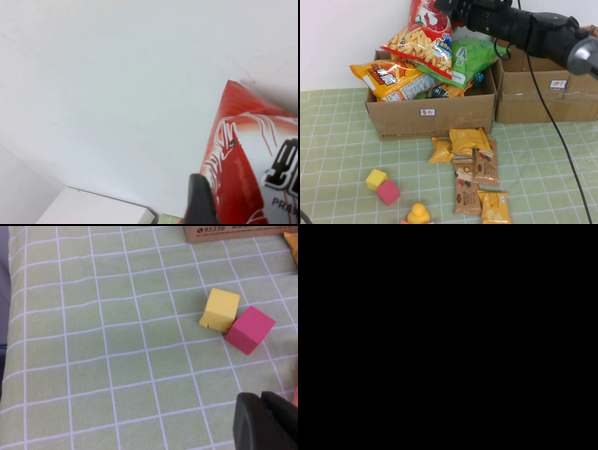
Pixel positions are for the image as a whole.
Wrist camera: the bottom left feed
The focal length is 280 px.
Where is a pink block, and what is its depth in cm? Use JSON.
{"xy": [249, 328], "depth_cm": 32.4}
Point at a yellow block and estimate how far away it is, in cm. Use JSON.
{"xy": [219, 311], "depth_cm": 33.5}
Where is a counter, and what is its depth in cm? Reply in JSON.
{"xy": [92, 342], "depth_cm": 35.7}
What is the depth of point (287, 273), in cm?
40.6
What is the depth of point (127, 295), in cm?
39.0
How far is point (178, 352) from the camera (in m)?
0.350
